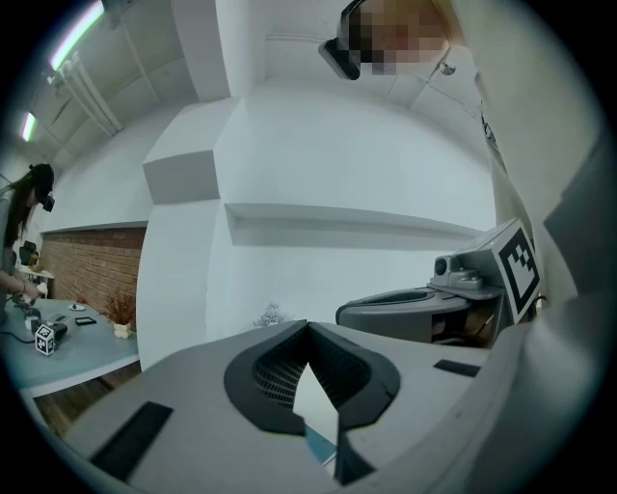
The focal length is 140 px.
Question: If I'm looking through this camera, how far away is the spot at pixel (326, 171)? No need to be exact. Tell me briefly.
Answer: 66 cm.

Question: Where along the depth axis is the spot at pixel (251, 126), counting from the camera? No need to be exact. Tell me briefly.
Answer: It's roughly 68 cm from the lens.

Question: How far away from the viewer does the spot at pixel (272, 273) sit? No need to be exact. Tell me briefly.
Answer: About 67 cm.

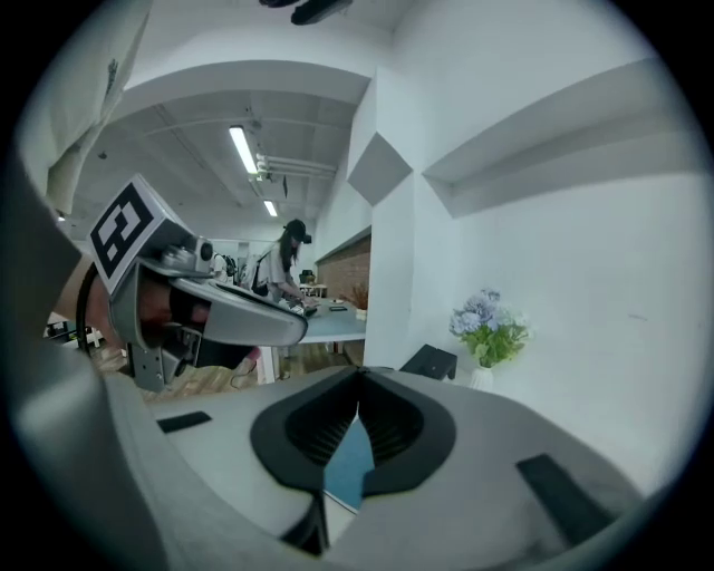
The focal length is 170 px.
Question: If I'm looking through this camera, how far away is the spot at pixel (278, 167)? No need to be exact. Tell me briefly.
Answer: 225 cm.

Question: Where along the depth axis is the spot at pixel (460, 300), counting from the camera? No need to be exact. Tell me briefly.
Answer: It's roughly 56 cm from the lens.

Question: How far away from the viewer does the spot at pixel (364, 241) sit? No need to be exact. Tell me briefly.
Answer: About 155 cm.

